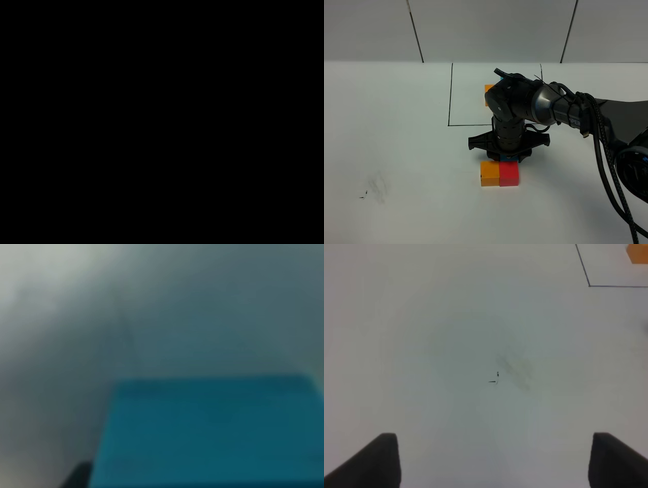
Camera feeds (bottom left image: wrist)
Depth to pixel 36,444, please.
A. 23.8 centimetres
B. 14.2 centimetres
B.
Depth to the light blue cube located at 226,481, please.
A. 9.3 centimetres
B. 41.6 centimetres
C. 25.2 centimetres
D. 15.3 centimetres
A.
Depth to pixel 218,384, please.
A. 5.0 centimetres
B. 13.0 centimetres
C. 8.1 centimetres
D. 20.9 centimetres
B.
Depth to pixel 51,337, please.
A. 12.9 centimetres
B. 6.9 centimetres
A.
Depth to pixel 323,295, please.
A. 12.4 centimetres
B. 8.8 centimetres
A.
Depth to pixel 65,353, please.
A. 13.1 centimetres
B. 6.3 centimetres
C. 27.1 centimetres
A.
